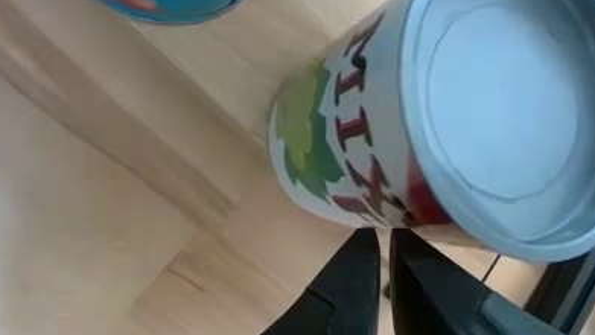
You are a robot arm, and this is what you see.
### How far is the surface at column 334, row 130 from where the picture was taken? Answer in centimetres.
10.8 centimetres

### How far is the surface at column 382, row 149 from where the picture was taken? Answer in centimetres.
9.0 centimetres

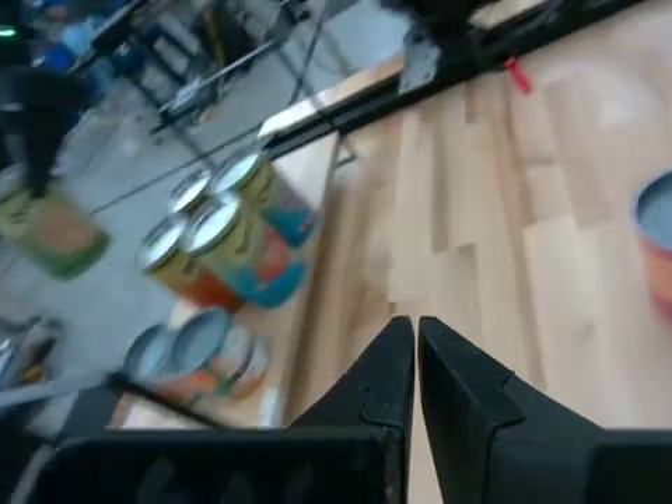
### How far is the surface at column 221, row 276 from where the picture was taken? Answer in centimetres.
41.2 centimetres

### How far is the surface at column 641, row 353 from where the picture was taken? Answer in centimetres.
27.2 centimetres

